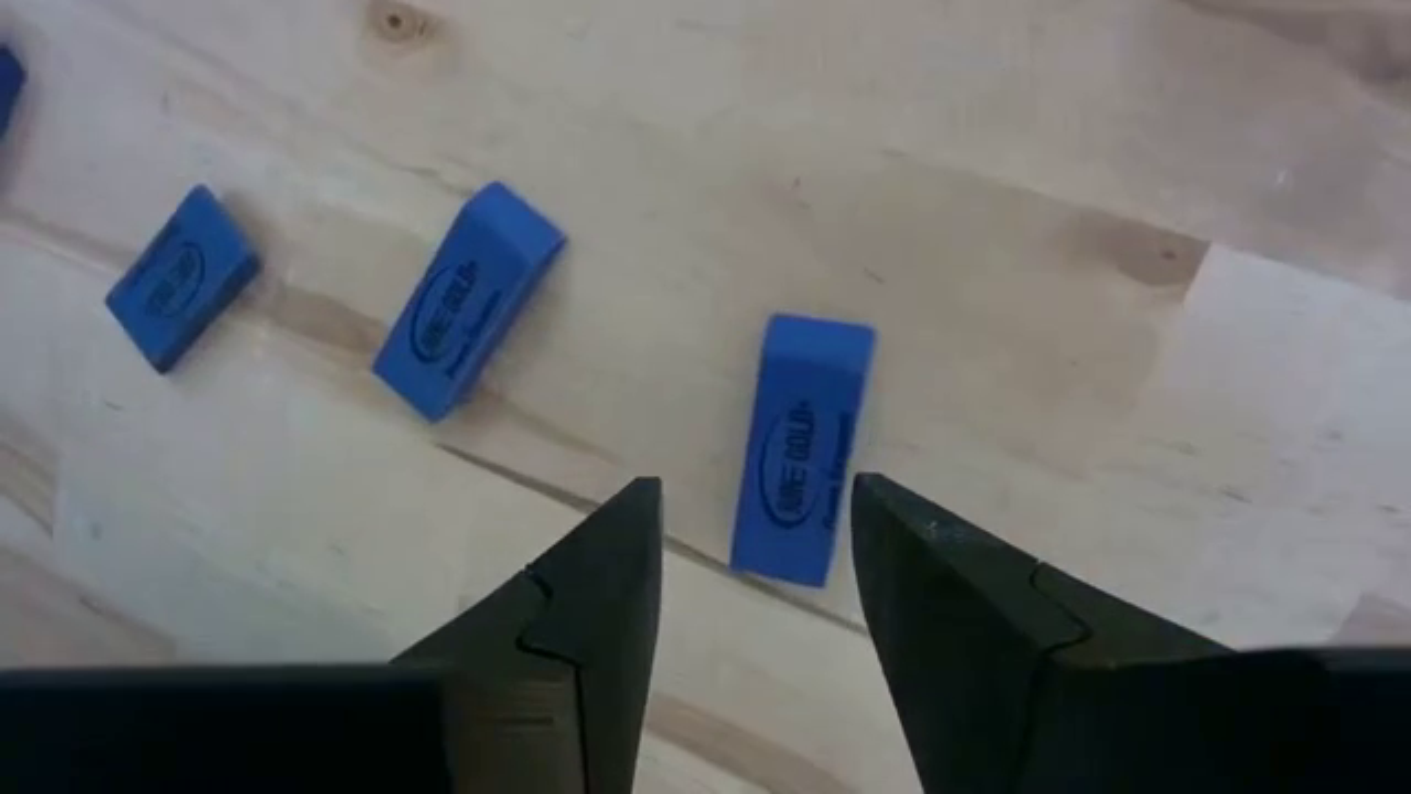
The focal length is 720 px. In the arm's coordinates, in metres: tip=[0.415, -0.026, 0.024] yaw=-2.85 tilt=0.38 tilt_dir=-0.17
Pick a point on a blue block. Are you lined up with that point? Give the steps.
Blue block: at (816, 360)
Going straight down, the gripper lands at: (803, 469)
Gap right in the picture: about 0.002 m
Gap up in the picture: about 0.019 m
Picture right, in the arm's axes = (cos(yaw), sin(yaw)) = (cos(-2.85), sin(-2.85)) = (-0.958, -0.287)
Picture up, in the arm's axes = (-sin(yaw), cos(yaw)) = (0.287, -0.958)
Move = gap right * picture right + gap up * picture up = 0.002 * (-0.958, -0.287) + 0.019 * (0.287, -0.958) = (0.004, -0.019) m
Target = tip + move = (0.415, -0.026) + (0.004, -0.019) = (0.419, -0.045) m
Length of the move = sqrt(0.004^2 + (-0.019)^2) = 0.019 m
Lined up (within 0.02 m)? 0.019 < 0.02, so yes
